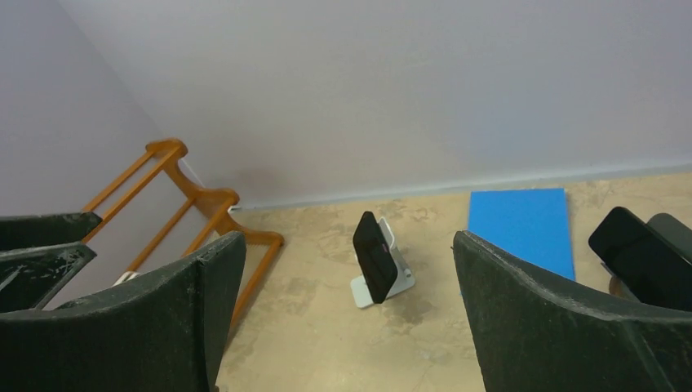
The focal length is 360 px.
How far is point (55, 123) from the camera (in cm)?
65.8
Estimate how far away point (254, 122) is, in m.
0.76
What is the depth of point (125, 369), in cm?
7.1
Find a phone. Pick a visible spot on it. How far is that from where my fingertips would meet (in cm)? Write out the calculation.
Where the fingertips would meet: pixel (348, 238), depth ≈ 15.0 cm
Phone: pixel (640, 257), depth ≈ 41.9 cm
Forward = object depth − fingertip depth = 41.9 − 15.0 = 26.9 cm
Right of the fingertips ≈ 34.6 cm
Down from the fingertips ≈ 5.1 cm
Distance = √(forward² + right² + down²) = √(26.9² + 34.6² + 5.1²) = 44.1 cm
